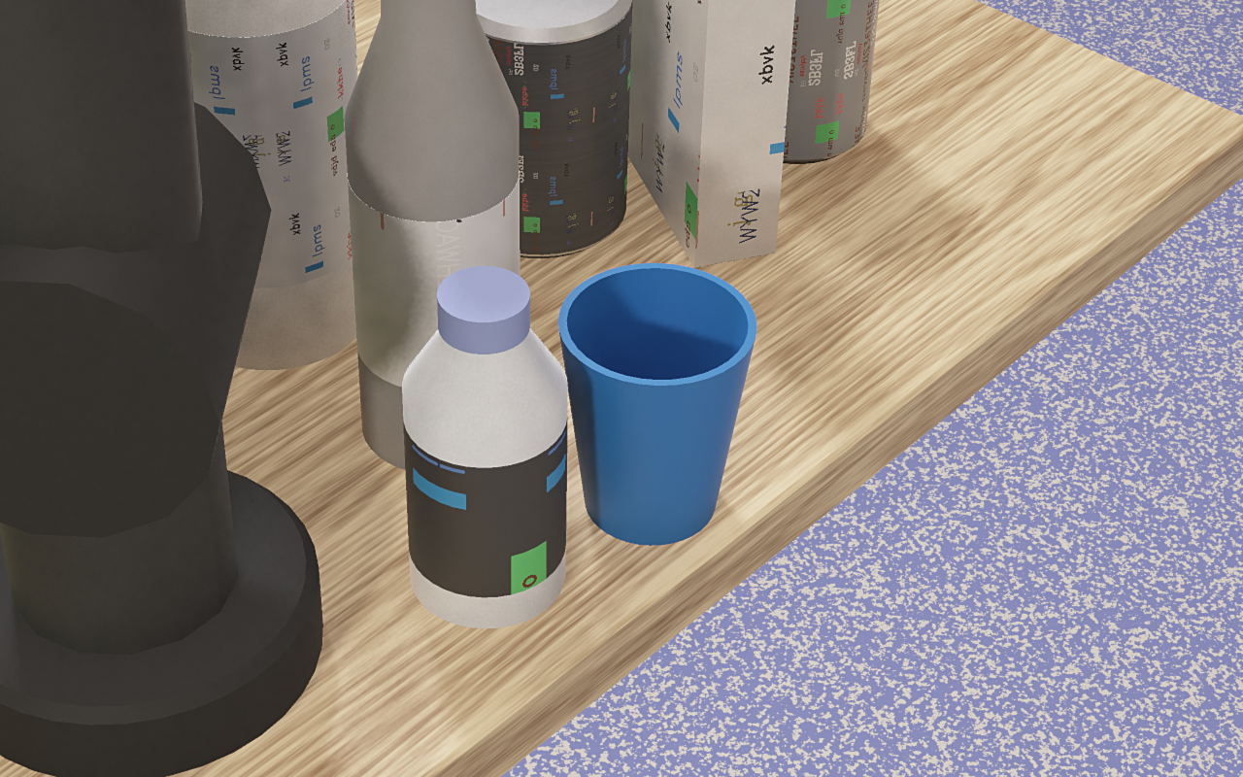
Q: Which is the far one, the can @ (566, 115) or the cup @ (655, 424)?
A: can
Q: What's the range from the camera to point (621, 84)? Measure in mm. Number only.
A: 980
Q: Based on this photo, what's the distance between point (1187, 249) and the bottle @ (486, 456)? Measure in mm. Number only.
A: 1925
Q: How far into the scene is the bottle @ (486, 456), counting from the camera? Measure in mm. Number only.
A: 799
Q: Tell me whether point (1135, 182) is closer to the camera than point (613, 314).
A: no
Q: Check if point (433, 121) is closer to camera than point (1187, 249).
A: yes
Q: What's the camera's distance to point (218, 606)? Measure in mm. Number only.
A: 801
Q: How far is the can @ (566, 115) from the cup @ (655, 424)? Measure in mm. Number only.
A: 181
